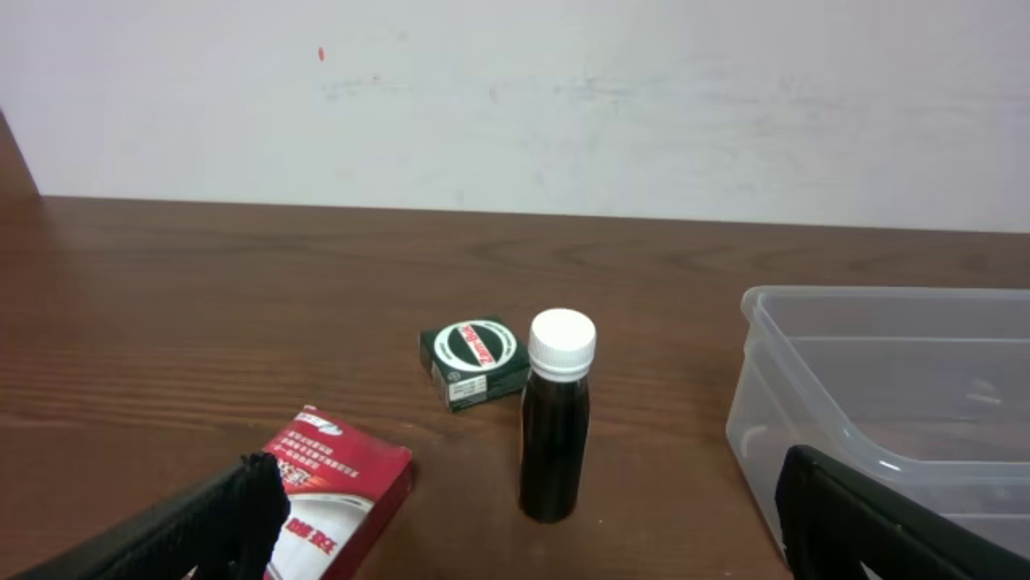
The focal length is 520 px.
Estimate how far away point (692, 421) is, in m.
0.344
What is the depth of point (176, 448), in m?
0.305
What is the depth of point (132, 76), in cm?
54.4
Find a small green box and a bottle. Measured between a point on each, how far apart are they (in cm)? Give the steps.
Small green box: pixel (473, 353), depth ≈ 35.0 cm
Bottle: pixel (564, 335), depth ≈ 22.9 cm
Gap across the image ≈ 5.4 cm
Depth gap = 35.0 - 22.9 = 12.1 cm
Distance = √(gap across the image² + depth gap²) = √(5.4² + 12.1²) = 13.3 cm
